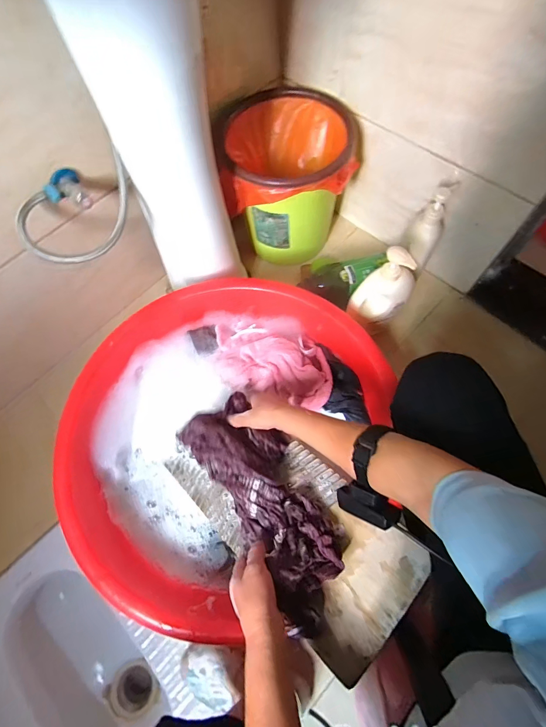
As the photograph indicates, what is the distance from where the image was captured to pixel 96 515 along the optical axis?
573 mm

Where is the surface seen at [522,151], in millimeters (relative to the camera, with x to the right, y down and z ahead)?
(426, -361, 594)

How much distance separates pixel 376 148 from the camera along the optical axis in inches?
29.58

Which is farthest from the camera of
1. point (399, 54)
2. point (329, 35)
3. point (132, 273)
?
point (132, 273)

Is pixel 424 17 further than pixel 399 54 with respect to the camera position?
No

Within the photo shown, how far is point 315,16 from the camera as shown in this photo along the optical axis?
0.65 metres

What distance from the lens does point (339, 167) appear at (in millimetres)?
666

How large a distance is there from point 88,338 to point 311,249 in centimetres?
59.5

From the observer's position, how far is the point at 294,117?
759 mm

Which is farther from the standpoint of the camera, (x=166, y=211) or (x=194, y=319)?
(x=194, y=319)

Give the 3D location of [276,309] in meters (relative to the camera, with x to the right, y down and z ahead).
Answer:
(0.007, -0.111, 0.718)

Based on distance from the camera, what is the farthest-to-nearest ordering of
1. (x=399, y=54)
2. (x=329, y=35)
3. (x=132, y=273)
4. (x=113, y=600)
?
(x=132, y=273), (x=329, y=35), (x=399, y=54), (x=113, y=600)

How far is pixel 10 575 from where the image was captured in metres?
0.67

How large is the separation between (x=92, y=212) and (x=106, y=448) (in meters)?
0.44

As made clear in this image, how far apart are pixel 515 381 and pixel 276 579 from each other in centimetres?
78.6

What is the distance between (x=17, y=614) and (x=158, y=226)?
30.93 inches

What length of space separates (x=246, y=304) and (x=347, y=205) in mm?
438

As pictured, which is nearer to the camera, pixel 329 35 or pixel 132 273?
pixel 329 35

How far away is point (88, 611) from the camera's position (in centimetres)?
70.4

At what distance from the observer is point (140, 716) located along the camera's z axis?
2.169ft

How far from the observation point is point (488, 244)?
741mm

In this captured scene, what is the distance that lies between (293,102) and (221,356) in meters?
0.56

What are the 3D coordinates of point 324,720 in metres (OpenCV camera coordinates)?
(0.083, 0.581, 0.566)
